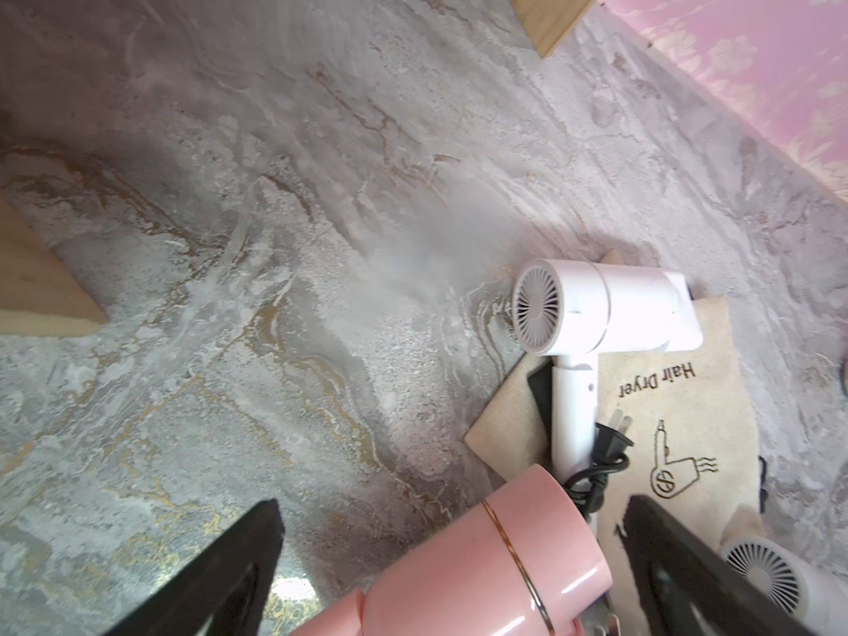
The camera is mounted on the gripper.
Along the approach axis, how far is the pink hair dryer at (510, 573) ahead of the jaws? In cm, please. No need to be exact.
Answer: I'd say 3 cm.
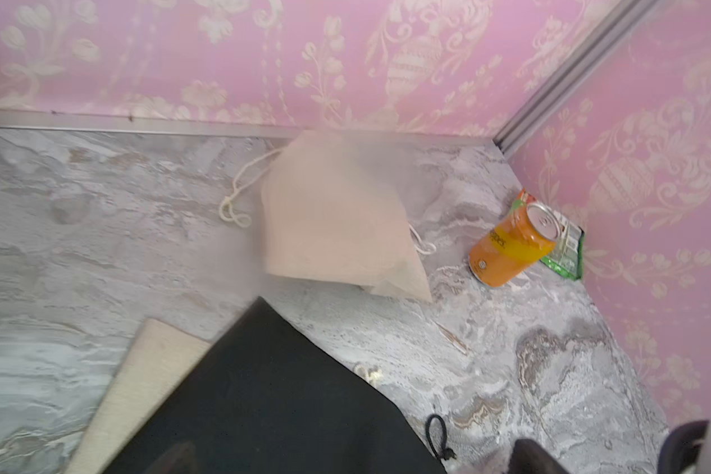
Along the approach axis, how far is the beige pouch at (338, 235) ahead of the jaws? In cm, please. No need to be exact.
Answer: I'd say 29 cm.
